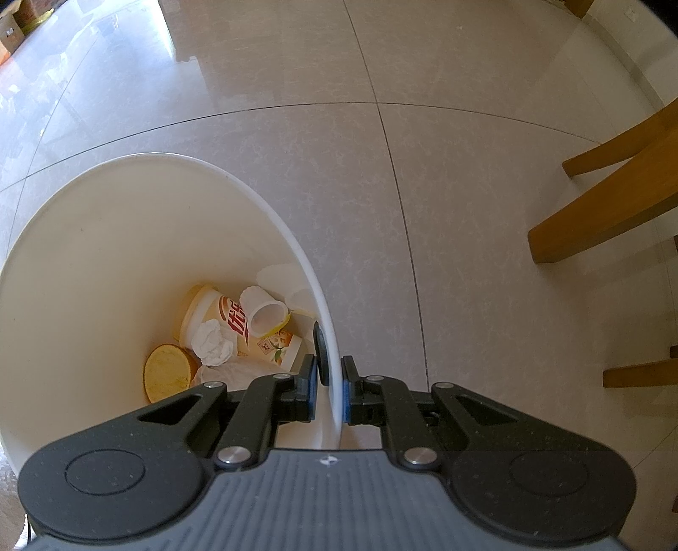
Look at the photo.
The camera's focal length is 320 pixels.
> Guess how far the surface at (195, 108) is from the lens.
531 mm
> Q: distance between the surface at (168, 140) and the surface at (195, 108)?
104 mm
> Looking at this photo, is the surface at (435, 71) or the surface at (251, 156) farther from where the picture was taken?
the surface at (435, 71)
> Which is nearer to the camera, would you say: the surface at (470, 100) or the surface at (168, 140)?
the surface at (168, 140)
